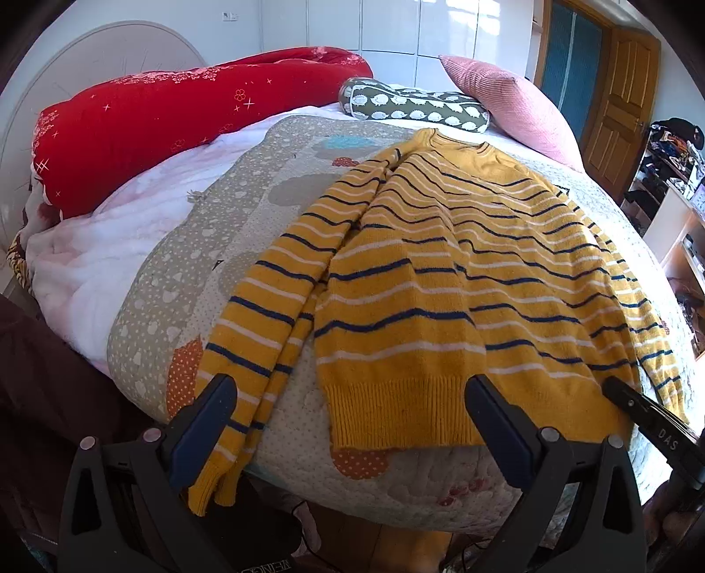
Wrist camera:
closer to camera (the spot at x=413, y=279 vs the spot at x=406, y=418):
The spot at x=406, y=418.
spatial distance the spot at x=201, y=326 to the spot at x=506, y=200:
16 inches.
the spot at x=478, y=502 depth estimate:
5 inches.
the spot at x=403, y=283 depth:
7 inches.
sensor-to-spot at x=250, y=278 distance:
8 inches.
